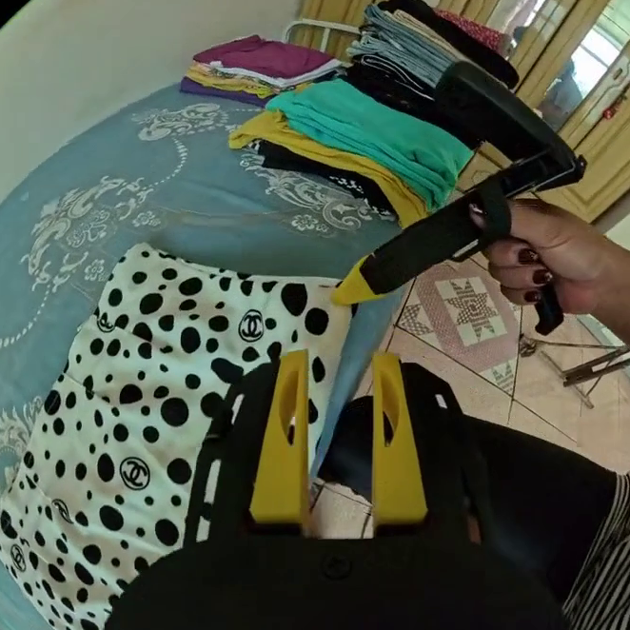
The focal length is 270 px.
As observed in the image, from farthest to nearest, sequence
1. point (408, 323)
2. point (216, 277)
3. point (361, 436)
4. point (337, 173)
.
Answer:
point (408, 323) > point (337, 173) > point (216, 277) > point (361, 436)

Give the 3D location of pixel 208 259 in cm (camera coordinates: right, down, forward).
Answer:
(-16.5, -9.1, 40.3)

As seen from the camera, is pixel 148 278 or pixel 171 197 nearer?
pixel 148 278

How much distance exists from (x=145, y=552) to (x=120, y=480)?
91 mm

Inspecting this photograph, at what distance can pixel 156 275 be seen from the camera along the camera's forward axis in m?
0.35

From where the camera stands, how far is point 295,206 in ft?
1.58

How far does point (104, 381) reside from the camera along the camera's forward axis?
28.1 cm

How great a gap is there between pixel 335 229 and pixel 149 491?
1.549 feet

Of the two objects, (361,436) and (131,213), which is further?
(131,213)

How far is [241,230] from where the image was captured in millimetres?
438

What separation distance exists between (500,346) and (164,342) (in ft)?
4.63

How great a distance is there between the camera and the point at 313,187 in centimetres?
51.8

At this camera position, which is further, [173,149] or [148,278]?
[173,149]

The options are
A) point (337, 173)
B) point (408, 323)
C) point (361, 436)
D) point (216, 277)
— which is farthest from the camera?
point (408, 323)

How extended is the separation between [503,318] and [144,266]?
1.56 meters

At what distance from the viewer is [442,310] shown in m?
1.18

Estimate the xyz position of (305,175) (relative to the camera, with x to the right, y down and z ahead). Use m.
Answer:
(-0.025, -0.297, 0.536)

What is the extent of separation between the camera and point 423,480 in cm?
6.0

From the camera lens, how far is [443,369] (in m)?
1.04

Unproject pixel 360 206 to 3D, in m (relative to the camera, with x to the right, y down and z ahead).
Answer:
(0.084, -0.215, 0.502)

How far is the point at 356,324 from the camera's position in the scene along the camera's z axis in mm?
370

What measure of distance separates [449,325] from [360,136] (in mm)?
976

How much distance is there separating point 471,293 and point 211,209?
1289mm
